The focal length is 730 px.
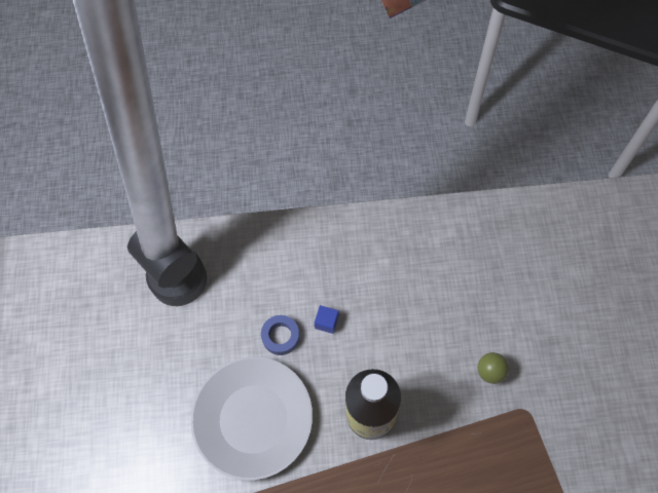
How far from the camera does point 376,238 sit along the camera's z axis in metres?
1.11

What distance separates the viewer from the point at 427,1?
6.729 feet

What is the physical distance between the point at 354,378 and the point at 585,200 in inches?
19.08

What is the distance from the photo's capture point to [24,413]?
3.354 feet

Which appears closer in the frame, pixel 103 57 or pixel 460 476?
pixel 103 57

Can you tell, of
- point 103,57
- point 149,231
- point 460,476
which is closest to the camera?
point 103,57

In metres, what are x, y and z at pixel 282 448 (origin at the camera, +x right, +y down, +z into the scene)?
(-0.063, 0.271, 0.983)

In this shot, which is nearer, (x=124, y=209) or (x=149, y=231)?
(x=149, y=231)

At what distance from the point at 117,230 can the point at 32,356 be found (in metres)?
0.22

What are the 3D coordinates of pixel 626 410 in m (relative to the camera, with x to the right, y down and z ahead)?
(0.404, 0.223, 0.997)

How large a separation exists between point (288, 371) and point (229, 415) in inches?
3.96

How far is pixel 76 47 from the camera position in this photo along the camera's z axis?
2029mm

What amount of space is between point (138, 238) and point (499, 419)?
54.3 centimetres

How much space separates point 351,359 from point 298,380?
0.08m

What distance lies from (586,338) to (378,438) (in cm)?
32.7

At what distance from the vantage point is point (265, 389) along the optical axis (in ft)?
3.35

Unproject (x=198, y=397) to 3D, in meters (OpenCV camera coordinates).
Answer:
(-0.177, 0.207, 1.000)

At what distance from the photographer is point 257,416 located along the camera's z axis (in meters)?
1.01

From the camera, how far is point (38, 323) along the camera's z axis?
3.522 ft

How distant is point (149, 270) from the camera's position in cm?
97.0

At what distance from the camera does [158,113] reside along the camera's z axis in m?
1.94

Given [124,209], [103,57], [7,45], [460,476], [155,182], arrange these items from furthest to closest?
1. [7,45]
2. [124,209]
3. [460,476]
4. [155,182]
5. [103,57]
